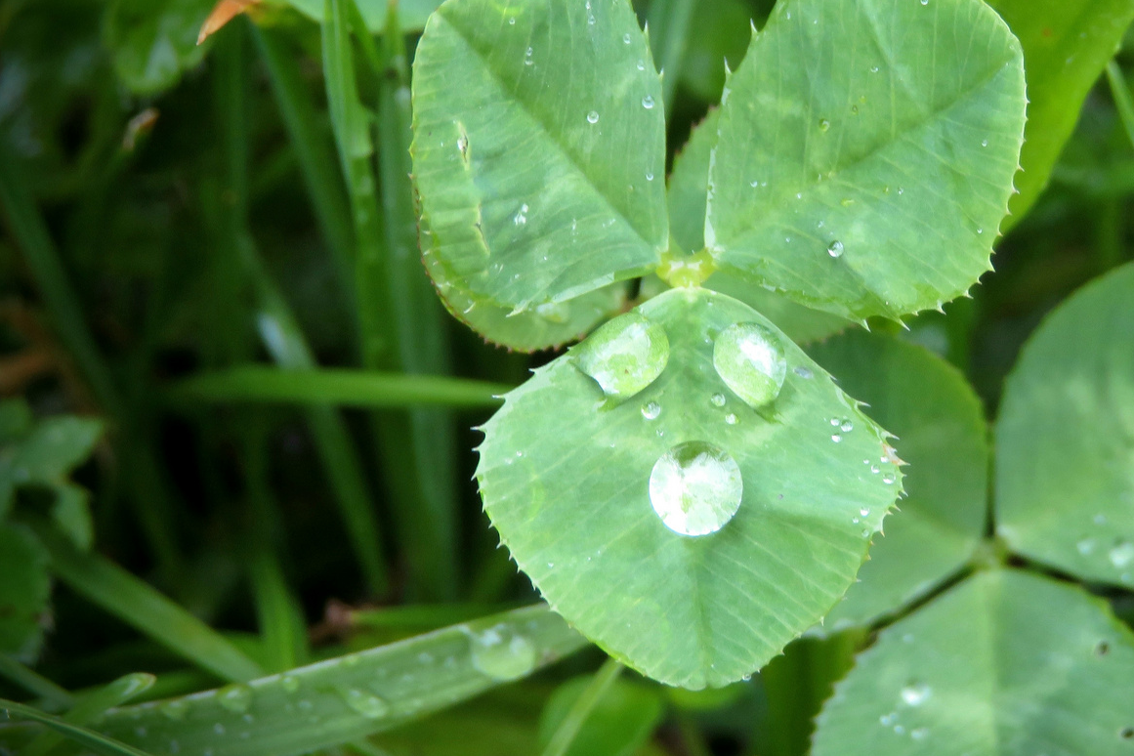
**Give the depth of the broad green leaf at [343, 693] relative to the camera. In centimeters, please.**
About 6.7 cm

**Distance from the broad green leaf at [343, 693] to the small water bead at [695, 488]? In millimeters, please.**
About 22 mm

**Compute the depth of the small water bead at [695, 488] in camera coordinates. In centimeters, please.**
About 5.7 cm

